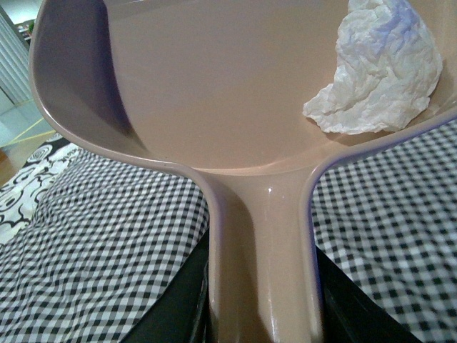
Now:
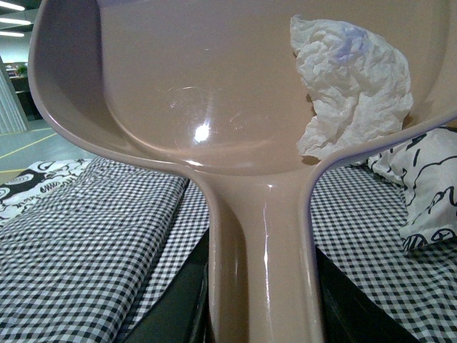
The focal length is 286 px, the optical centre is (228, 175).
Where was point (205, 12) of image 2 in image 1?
out of view
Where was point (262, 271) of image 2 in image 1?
moved
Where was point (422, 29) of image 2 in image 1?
out of view
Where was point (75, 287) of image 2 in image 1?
[138, 235]
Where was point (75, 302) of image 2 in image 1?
[142, 250]
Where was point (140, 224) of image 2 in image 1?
hidden
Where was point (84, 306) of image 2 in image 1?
[153, 253]
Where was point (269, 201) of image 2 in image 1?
moved
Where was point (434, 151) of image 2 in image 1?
out of view
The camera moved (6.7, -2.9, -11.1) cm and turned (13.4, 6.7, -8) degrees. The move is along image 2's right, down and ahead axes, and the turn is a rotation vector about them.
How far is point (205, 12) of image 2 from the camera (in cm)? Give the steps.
Same point in image 1: out of view, so can't triangulate
Depth by eye ≈ 18.0 cm
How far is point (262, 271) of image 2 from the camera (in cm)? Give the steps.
Same point in image 1: it moved, so can't triangulate
Depth by eye ≈ 8.3 cm
